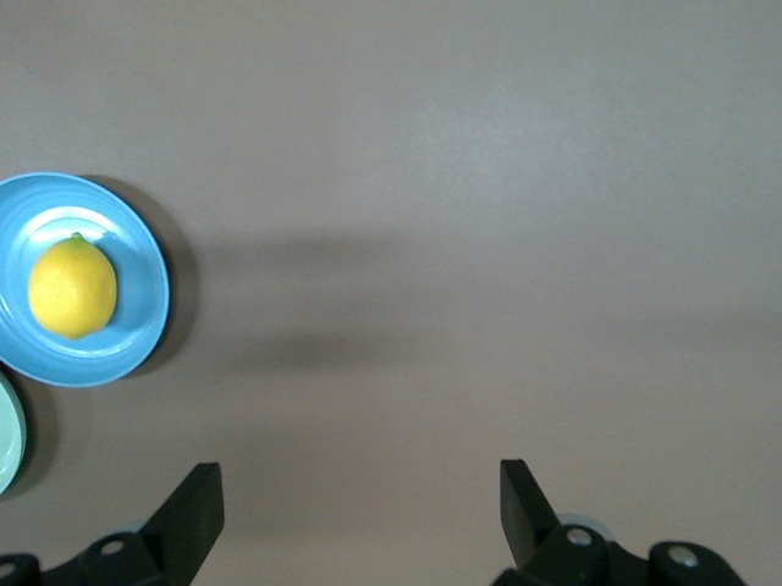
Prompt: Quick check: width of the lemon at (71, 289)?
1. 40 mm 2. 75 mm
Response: 2

